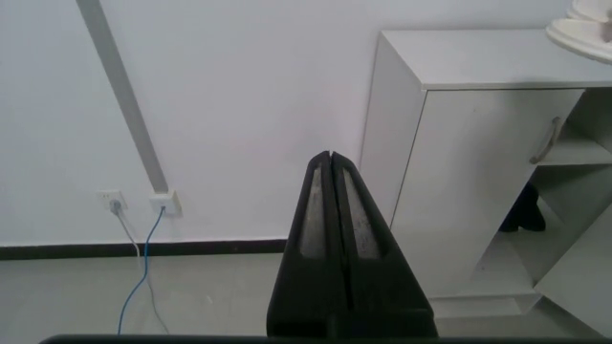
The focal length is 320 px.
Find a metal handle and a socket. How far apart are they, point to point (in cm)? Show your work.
Metal handle: at (557, 124), depth ≈ 49.8 cm
Socket: at (163, 200), depth ≈ 92.0 cm
Offset across the image ≈ 83.1 cm
Depth offset = 92.0 − 49.8 = 42.2 cm
Total distance = √(offset across the image² + depth offset²) = √(83.1² + 42.2²) = 93.2 cm
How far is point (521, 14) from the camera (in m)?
0.66
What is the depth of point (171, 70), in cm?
69.9
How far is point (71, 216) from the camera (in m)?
0.99
